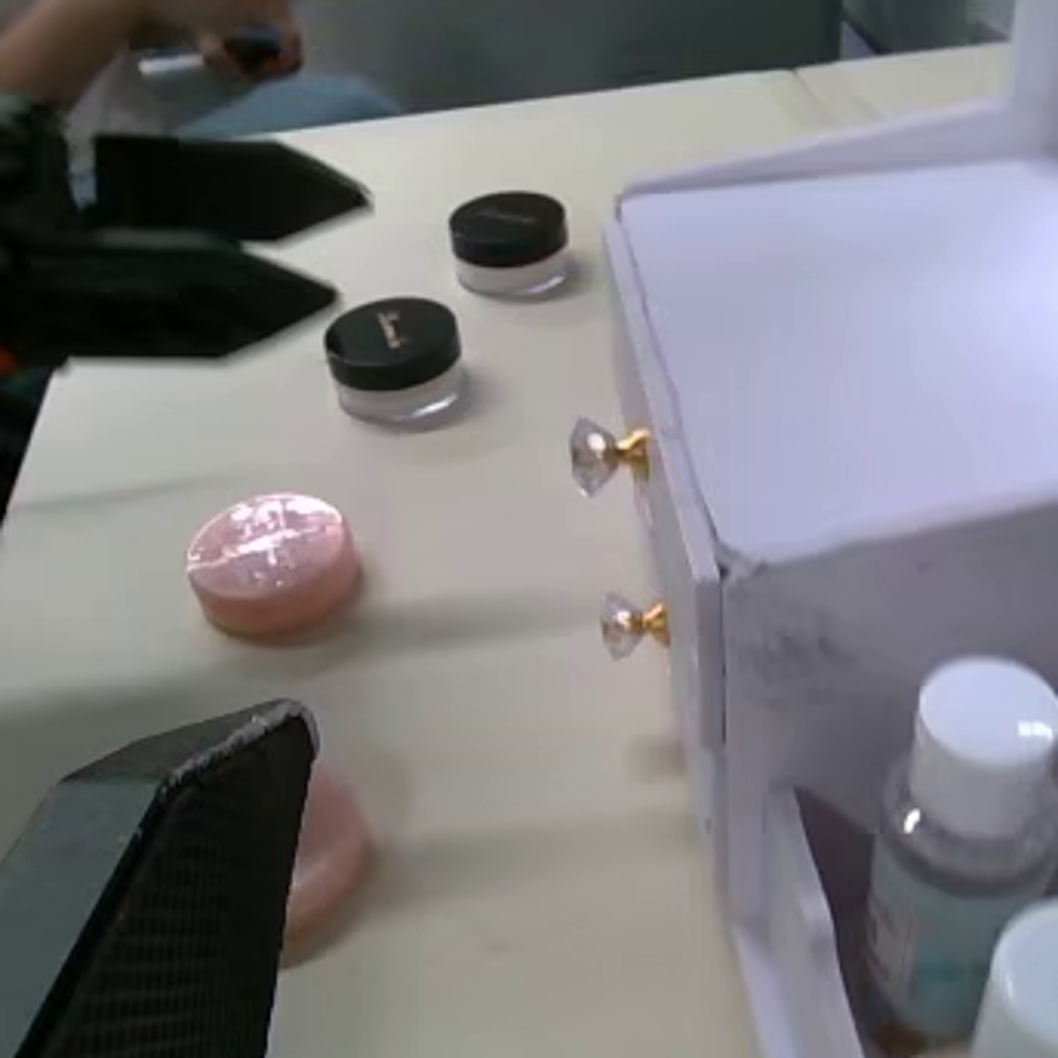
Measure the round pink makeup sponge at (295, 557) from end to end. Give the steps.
True size ≈ 5.2 cm
Edge pixels: (196, 591), (350, 539)
Size in the image = √((350 − 196)² + (591 − 539)²) = 163 px
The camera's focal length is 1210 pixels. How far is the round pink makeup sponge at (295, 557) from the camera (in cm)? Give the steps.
Distance = focal length × true size / size in the image = 1210 × 5.2 / 163 = 38.6 cm
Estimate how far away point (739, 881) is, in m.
0.280
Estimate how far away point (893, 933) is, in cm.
22.4
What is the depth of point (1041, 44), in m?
0.323
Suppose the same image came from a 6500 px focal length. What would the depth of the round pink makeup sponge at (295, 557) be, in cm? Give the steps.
Distance = focal length × true size / size in the image = 6500 × 5.2 / 163 = 207.4 cm
